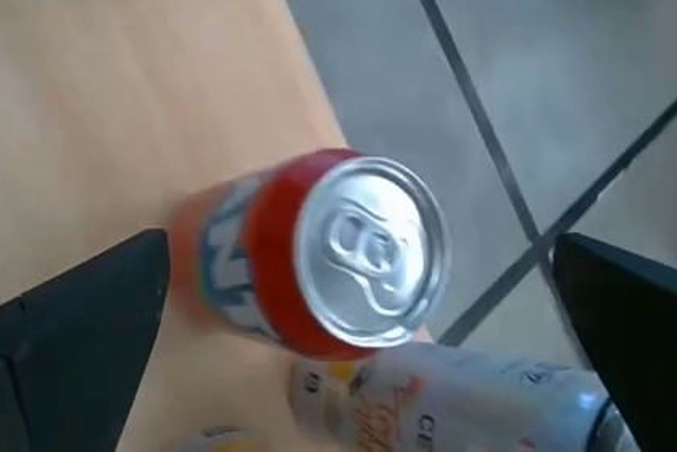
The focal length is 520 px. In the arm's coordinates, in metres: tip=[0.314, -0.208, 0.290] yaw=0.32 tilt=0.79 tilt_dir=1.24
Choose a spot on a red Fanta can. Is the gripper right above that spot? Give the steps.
Red Fanta can: pixel (340, 259)
Spot straight below the gripper: (301, 257)
Offset right in the picture ≈ 0.012 m
Offset up in the picture ≈ 0.000 m
Picture right, in the arm's axes = (cos(yaw), sin(yaw)) = (cos(0.32), sin(0.32)) = (0.949, 0.315)
Picture up, in the arm's axes = (-sin(yaw), cos(yaw)) = (-0.315, 0.949)
Move = offset right · picture right + offset up · picture up = 0.012 · (0.949, 0.315) + 0.000 · (-0.315, 0.949) = (0.011, 0.004) m
New position = tip + move = (0.314, -0.208) + (0.011, 0.004) = (0.325, -0.204) m
Length of the move = √(0.011² + 0.004²) = 0.012 m
Lined up (within 0.02 m)? 0.012 < 0.02, so yes
